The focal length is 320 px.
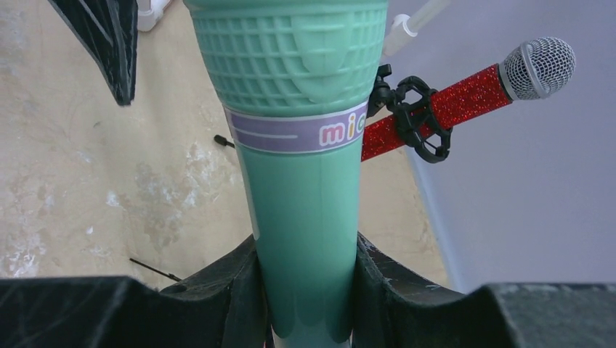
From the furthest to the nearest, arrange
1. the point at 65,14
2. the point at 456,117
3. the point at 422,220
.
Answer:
the point at 422,220 → the point at 456,117 → the point at 65,14

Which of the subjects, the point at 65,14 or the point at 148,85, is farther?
the point at 148,85

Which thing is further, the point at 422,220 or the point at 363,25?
the point at 422,220

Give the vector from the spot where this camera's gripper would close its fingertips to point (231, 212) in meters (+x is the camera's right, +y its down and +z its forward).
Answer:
(-0.129, 0.029, 0.353)

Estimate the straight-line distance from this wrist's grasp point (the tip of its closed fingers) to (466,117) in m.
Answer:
0.237

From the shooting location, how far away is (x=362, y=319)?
9.7 centimetres

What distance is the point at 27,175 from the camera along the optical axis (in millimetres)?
398

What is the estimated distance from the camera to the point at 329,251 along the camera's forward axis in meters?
0.101

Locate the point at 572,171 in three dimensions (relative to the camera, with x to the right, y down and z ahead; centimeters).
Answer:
(39.7, -1.1, 47.7)

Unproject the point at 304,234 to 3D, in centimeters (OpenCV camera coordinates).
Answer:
(-0.3, 1.7, 9.7)

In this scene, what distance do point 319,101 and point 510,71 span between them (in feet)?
0.849

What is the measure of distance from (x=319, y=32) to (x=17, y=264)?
48.7 cm

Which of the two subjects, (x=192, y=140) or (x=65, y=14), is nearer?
(x=65, y=14)

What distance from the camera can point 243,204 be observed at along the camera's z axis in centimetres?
51.4

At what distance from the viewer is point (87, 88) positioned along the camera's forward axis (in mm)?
451

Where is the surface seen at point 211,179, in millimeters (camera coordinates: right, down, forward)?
(-163, 2, 500)

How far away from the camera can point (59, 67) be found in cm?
44.2

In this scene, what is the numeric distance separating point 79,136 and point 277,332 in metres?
0.460

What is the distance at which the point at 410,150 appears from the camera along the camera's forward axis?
71.5cm

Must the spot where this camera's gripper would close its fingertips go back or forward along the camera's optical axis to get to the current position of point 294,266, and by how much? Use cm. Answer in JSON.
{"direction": "back", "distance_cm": 4.6}

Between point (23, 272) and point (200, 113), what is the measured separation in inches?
12.14

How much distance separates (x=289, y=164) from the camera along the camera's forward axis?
0.289ft

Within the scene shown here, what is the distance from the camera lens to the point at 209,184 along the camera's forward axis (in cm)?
49.6

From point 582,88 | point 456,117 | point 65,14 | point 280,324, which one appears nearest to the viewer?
point 280,324

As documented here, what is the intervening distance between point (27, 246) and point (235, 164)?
28.3 centimetres

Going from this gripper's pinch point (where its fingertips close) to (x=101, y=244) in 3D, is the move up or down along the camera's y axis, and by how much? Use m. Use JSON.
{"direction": "down", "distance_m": 0.062}
